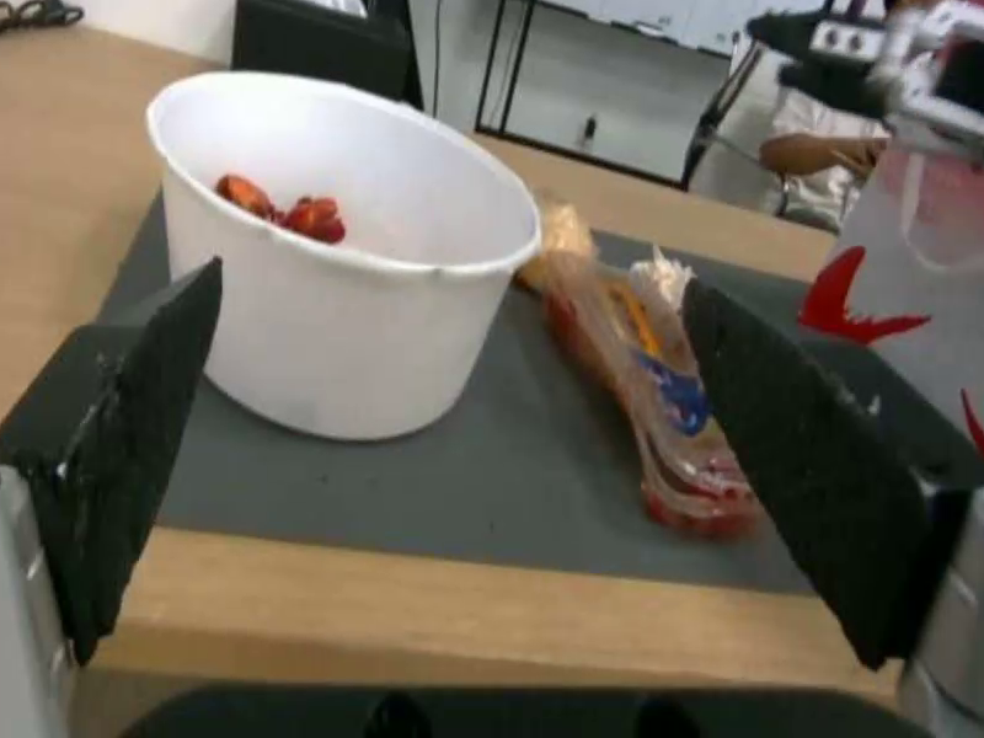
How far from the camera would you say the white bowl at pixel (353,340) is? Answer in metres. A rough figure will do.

0.29 m

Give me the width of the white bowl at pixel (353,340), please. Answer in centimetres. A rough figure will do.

18 cm

